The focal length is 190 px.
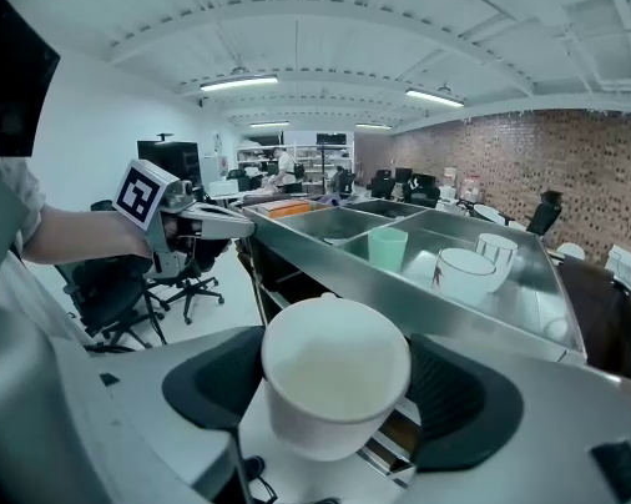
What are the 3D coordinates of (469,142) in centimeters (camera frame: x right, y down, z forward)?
(316.6, -227.2, 276.8)

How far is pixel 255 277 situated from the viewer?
2.364 ft

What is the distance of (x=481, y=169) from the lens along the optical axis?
2.62m

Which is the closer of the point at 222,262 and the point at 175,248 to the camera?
the point at 175,248

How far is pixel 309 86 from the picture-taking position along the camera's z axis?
10.202ft

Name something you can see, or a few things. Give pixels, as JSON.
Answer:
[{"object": "mug", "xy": [334, 371]}]

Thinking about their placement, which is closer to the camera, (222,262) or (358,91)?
(222,262)

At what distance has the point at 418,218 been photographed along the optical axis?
0.49m

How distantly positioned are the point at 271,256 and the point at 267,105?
15.842 feet

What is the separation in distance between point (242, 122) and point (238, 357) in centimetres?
652.4

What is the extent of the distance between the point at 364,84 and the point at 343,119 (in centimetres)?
254.1

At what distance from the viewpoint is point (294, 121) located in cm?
490.4

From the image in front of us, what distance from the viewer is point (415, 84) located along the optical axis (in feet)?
8.04

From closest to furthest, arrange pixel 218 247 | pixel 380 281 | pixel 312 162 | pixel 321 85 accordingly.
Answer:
pixel 380 281
pixel 218 247
pixel 321 85
pixel 312 162

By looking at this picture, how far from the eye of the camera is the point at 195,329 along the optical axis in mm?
1454

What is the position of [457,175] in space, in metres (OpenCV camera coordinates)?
(3.167, -1.722, 3.324)

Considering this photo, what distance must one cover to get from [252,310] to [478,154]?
461.9 cm

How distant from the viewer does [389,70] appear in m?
2.16
